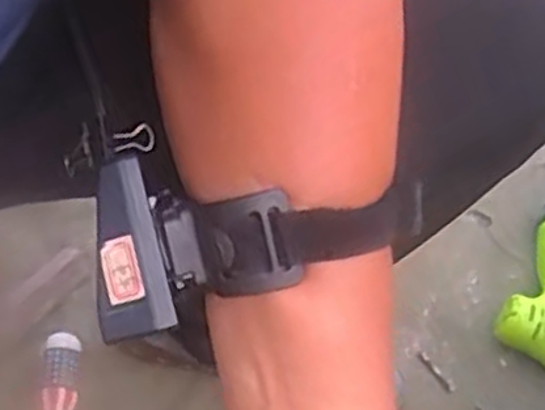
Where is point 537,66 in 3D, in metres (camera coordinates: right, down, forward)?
(0.128, -0.067, 0.431)

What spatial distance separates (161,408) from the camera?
2.452 ft

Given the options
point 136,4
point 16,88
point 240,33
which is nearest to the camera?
point 240,33

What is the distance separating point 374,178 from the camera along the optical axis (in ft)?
1.07

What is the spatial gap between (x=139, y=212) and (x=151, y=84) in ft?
0.19

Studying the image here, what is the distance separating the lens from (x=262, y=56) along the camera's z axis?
311mm

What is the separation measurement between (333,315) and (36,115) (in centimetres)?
18.8

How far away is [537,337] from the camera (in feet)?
2.67

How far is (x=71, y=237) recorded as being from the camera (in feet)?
2.63

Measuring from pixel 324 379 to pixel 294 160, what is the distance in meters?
0.08

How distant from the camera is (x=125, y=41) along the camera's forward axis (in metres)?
0.36

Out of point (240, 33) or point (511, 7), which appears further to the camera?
point (511, 7)

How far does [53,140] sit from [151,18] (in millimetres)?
112

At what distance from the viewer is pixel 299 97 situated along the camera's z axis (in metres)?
0.31

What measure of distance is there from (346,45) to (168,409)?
50.2 centimetres

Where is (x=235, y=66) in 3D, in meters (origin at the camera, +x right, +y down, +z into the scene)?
(-0.013, -0.049, 0.315)

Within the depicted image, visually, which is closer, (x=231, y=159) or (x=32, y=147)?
(x=231, y=159)

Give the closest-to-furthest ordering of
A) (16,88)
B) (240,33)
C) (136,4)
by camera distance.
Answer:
(240,33)
(136,4)
(16,88)

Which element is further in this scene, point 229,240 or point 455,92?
point 455,92

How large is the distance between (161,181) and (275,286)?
0.07 m

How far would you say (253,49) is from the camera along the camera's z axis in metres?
0.31

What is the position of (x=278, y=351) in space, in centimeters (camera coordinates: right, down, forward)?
(0.2, 5.3, 32.5)

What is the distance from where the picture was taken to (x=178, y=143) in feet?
1.11
